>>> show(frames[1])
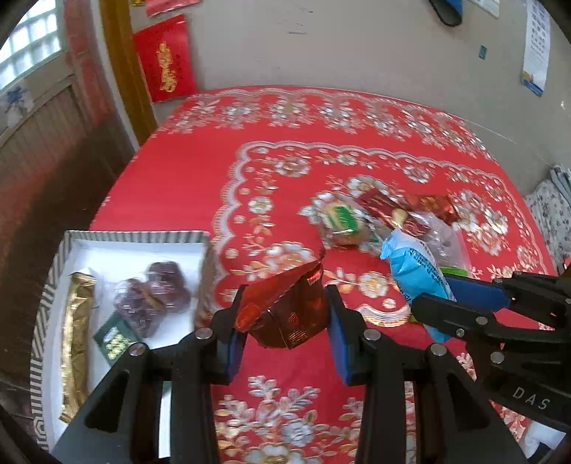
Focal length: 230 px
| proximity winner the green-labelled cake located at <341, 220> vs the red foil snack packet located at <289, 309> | red foil snack packet |
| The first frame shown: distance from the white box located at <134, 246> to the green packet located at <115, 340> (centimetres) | 11 |
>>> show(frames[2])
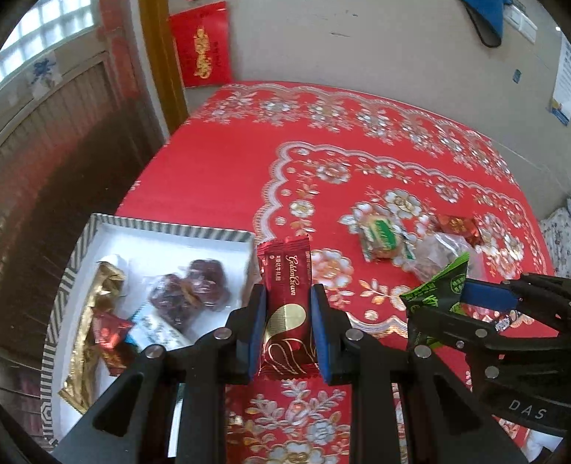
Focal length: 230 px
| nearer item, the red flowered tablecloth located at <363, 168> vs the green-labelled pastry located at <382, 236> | green-labelled pastry |
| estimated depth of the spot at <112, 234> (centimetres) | 24 |
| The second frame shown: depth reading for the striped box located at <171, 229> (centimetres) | 21 |
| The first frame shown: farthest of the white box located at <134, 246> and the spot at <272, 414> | white box located at <134, 246> |
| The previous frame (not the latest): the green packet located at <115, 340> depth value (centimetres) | 16 |
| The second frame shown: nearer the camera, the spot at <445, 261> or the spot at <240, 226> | spot at <445, 261> |
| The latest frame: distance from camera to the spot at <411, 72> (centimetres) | 42 |
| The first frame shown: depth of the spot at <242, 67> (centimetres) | 49 |
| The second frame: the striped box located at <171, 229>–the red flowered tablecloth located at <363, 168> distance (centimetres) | 27 |
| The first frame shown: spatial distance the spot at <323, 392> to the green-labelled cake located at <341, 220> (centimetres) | 16 |
